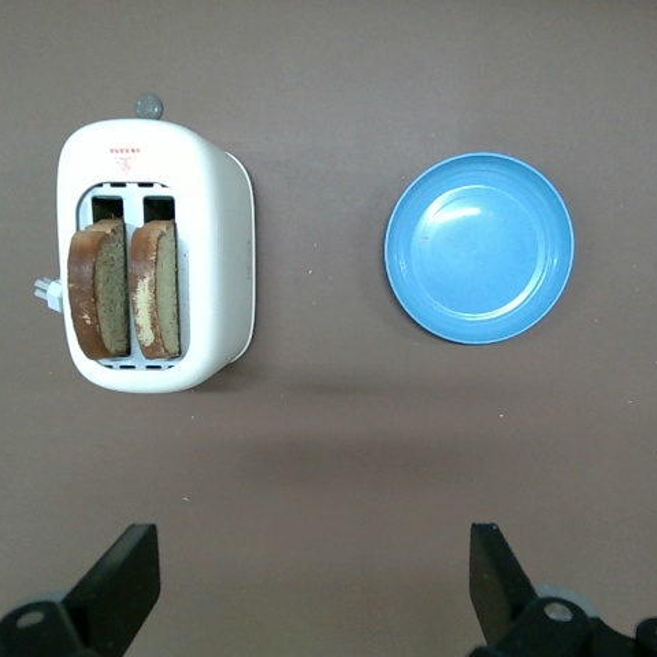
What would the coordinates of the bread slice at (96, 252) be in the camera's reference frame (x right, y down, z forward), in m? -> [-0.179, -0.058, 0.374]
